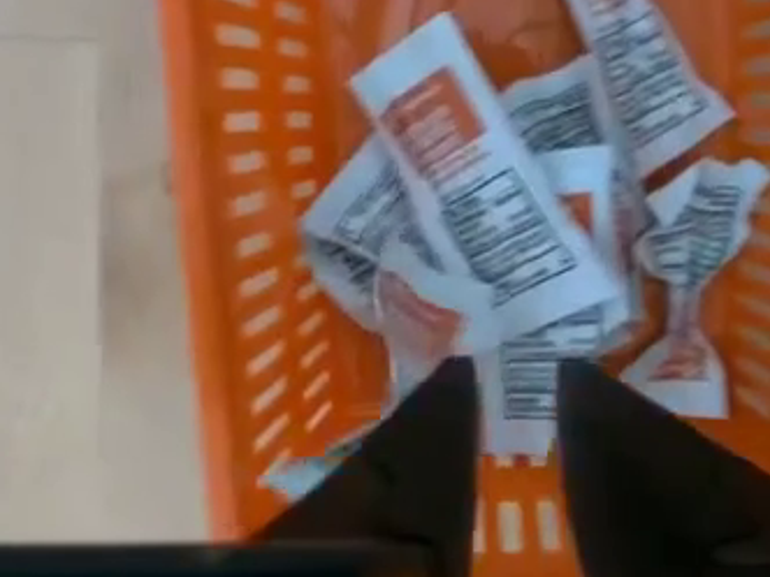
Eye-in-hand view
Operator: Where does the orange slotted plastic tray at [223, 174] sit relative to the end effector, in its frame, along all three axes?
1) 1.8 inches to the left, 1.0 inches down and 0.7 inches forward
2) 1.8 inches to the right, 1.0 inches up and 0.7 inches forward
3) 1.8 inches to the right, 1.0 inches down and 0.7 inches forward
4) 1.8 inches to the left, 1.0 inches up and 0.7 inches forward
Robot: 4) 1.8 inches to the left, 1.0 inches up and 0.7 inches forward
